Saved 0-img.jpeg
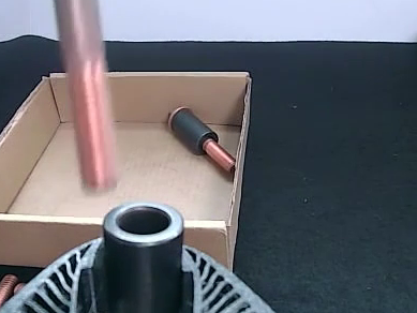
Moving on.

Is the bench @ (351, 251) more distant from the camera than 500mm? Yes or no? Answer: no
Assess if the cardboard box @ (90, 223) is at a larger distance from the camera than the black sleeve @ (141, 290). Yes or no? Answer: yes
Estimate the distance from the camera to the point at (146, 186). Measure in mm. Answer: about 323mm
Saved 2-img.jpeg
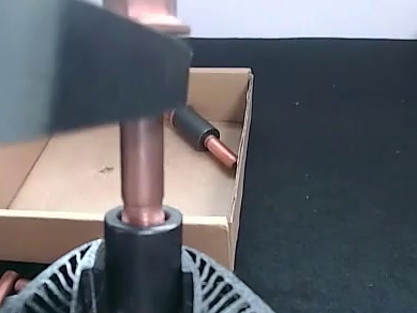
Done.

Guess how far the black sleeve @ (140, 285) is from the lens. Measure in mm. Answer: about 112mm
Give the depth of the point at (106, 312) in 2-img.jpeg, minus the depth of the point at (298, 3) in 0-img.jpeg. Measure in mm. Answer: -346mm
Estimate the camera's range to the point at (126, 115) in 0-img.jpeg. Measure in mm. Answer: about 384mm
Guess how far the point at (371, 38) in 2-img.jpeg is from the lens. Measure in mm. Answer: about 475mm
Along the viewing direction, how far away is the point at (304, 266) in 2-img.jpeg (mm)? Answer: about 272mm
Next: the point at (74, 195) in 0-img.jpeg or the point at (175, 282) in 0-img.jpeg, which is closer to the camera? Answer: the point at (175, 282) in 0-img.jpeg
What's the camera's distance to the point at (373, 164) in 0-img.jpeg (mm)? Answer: about 339mm
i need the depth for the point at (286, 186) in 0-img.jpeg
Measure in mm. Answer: about 328mm
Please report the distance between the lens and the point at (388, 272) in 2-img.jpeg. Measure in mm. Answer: about 265mm
